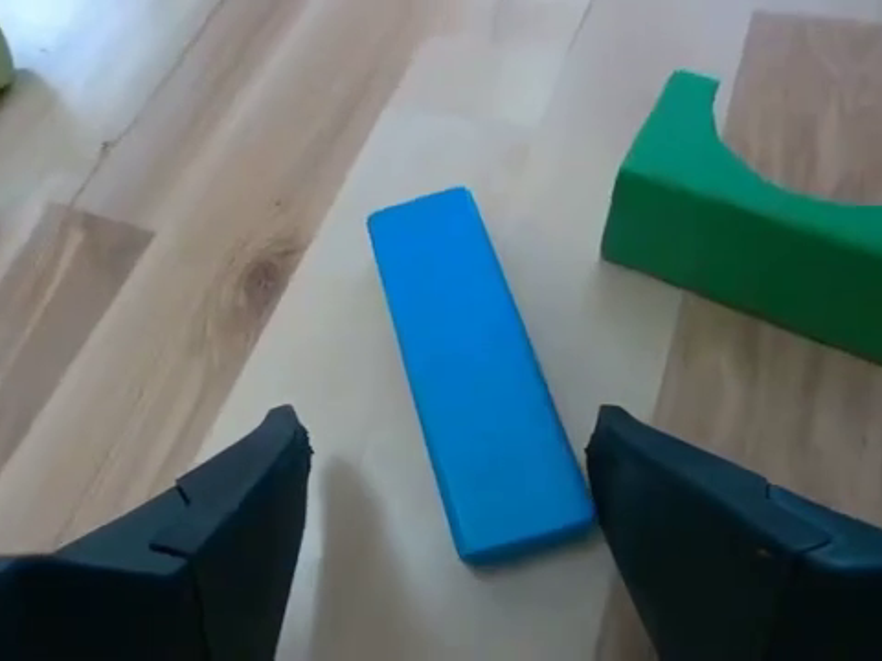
Determine the lateral and vertical displacement of the end effector required to align it with the green arch block @ (853,274) in the gripper's frame. Aiming the tool tip at the green arch block @ (853,274) without moving forward requires 2.8 inches to the right and 1.2 inches up.
lateral offset of the blue block @ (519,505) from the gripper fingers? Taken left-right from the claw, the blue block @ (519,505) is located 0.5 inches to the right.
